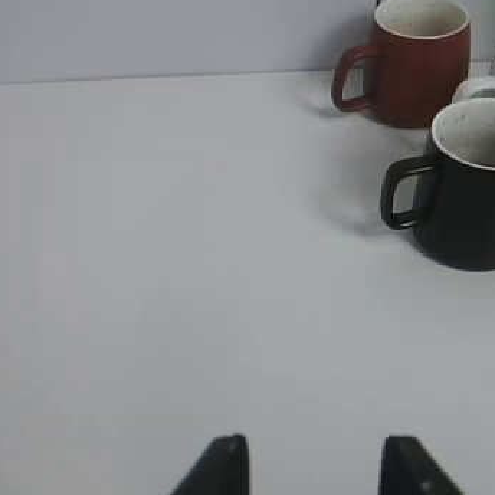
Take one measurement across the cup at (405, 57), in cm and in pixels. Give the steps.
Real size ≈ 9.0 cm
Opposite edges: (363, 46), (466, 74)
Apparent size = √((466 − 363)² + (74 − 46)²) = 107 px
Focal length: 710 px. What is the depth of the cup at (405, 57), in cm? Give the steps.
Depth = focal length × real size ÷ apparent size = 710 × 9.0 ÷ 107 = 59.7 cm
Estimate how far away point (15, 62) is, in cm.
66.3
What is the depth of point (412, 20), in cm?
62.1
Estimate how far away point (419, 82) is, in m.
0.585
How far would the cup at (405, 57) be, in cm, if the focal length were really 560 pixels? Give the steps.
Depth = focal length × real size ÷ apparent size = 560 × 9.0 ÷ 107 = 47.1 cm
